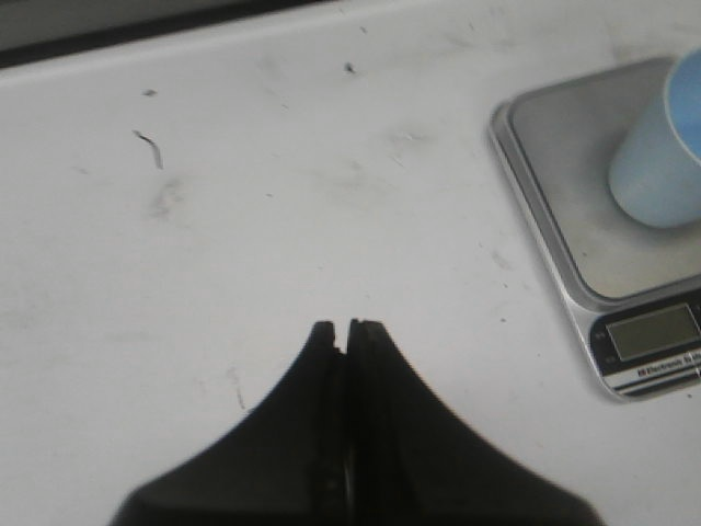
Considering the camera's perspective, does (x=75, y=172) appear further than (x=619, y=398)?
Yes

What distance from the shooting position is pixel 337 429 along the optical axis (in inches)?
3.10

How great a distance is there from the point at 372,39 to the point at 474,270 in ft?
0.634

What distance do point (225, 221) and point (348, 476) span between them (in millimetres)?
288

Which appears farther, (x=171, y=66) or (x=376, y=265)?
(x=171, y=66)

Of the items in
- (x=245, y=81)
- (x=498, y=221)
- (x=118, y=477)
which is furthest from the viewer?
(x=245, y=81)

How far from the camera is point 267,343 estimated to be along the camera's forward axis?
0.330 meters

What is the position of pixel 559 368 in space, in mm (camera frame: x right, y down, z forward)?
(126, 79, 328)

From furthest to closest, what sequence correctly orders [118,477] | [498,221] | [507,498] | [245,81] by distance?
[245,81] > [498,221] > [118,477] > [507,498]

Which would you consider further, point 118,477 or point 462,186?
point 462,186

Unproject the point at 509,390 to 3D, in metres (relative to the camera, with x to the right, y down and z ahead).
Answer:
(0.095, 0.091, 0.323)

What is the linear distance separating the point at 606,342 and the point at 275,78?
0.284 metres

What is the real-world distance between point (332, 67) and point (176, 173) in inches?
5.44

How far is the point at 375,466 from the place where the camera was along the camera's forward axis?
0.074m

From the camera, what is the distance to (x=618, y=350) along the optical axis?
315mm

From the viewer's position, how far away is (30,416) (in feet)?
1.023

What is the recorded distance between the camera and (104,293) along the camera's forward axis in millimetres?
339

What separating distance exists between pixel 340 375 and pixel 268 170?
11.17 inches

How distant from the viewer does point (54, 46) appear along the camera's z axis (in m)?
0.398

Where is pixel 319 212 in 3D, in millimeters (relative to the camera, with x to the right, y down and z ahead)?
(-22, -18, 361)

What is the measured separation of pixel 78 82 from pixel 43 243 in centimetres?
12.3

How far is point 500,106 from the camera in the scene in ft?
1.199

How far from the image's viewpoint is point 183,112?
1.265 ft
